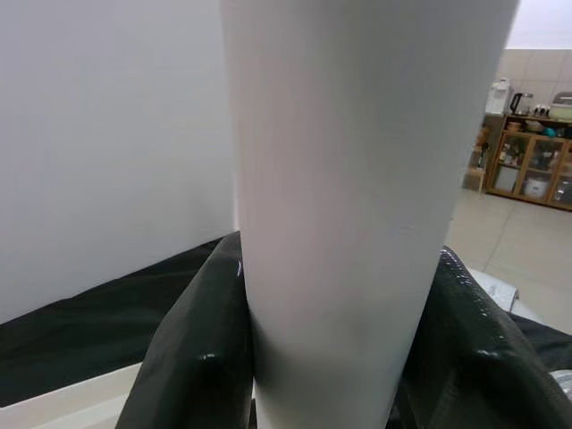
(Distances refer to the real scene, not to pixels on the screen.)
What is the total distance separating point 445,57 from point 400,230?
26mm

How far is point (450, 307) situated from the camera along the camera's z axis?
0.198ft

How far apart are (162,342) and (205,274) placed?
0.044 feet

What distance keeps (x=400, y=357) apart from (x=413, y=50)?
52 millimetres

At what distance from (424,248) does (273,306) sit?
1.02 inches

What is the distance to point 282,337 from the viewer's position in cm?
6.2

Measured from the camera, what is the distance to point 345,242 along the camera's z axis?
0.053 metres

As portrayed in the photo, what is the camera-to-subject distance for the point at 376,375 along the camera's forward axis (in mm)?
64

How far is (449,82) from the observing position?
55mm

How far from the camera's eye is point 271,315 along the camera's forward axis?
0.201 ft

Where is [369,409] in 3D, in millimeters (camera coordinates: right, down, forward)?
(15, 36, 67)

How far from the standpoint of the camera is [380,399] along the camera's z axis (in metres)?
0.067

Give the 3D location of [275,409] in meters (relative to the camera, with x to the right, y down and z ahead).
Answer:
(-0.002, 0.038, 0.069)

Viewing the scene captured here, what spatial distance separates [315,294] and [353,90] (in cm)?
3.2

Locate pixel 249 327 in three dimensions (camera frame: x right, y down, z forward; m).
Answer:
(-0.007, 0.021, 0.065)

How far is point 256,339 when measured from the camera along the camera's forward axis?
0.216 ft

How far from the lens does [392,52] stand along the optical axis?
53 mm
